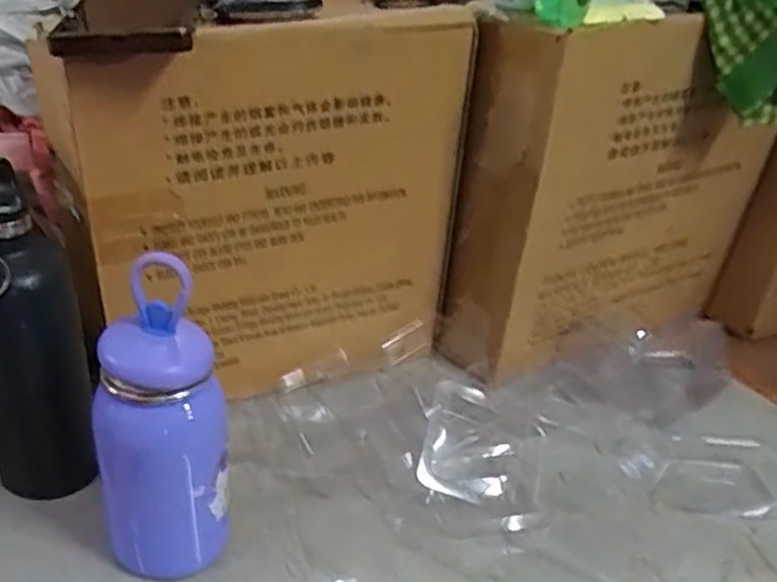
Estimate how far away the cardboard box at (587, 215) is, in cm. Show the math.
Opposite edges: (492, 8), (492, 380)
Actual size ≈ 30.6 cm
Apparent size = 380 − 8 = 372 px
Focal length ≈ 750 px
Depth = focal length × actual size / apparent size = 750 × 30.6 / 372 = 61.7 cm
